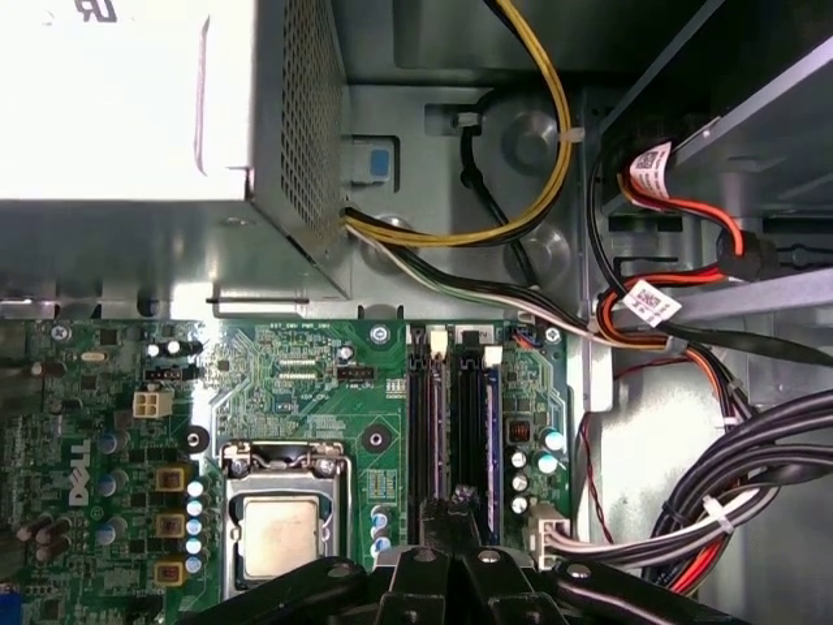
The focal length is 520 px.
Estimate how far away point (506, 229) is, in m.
0.191
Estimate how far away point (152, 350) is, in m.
0.202
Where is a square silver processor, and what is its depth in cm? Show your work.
Position in the image: (279, 526)
Edge pixels: (242, 538), (318, 538)
Apparent span = 318 − 242 = 76 px
Actual span ≈ 3.0 cm
Depth = focal length × actual span / apparent span = 520 × 3.0 / 76 = 20.5 cm
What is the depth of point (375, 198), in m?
0.232
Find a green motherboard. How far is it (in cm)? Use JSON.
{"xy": [139, 426], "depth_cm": 21.1}
